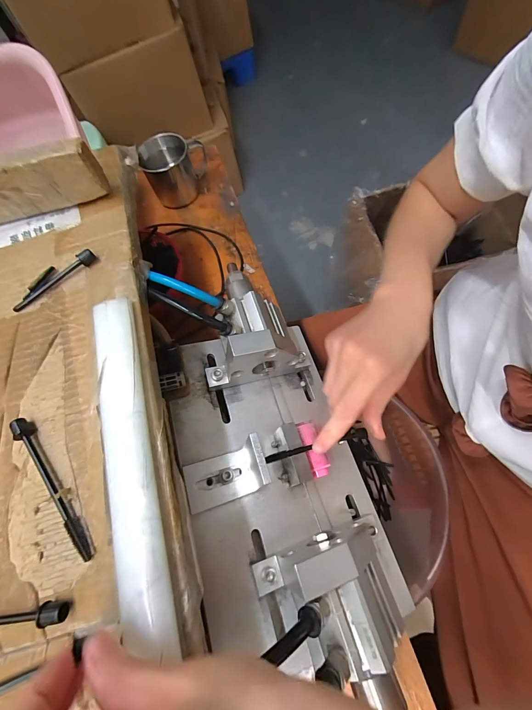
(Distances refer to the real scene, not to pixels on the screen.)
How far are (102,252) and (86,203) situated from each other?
0.204ft

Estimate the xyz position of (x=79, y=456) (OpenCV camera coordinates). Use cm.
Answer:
(-11.9, 6.5, 19.0)

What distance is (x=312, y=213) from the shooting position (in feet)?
5.870

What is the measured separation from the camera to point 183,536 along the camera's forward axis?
0.570 ft

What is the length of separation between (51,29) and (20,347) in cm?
131.3

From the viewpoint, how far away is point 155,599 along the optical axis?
14.8 cm

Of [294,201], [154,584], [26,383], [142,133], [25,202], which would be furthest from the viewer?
[294,201]

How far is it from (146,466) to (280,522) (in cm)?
13.6

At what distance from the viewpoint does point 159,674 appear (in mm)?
114

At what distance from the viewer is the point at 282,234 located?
1381 millimetres

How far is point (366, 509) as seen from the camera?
0.265 m

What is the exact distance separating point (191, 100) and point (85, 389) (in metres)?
1.336

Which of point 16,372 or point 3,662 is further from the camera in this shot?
point 16,372

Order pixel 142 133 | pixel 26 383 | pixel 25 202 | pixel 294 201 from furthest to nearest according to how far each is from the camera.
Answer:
1. pixel 294 201
2. pixel 142 133
3. pixel 25 202
4. pixel 26 383

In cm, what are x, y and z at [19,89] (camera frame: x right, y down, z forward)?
(-30.9, -33.2, 37.3)

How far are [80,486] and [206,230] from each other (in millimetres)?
372

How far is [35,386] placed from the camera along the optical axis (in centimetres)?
21.0

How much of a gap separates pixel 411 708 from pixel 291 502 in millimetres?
178

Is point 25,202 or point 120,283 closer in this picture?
point 120,283

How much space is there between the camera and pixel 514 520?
350 millimetres

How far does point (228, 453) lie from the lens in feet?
0.876

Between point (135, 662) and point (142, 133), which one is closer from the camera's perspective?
point (135, 662)

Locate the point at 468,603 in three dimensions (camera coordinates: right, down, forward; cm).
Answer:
(23.6, 28.9, 34.8)
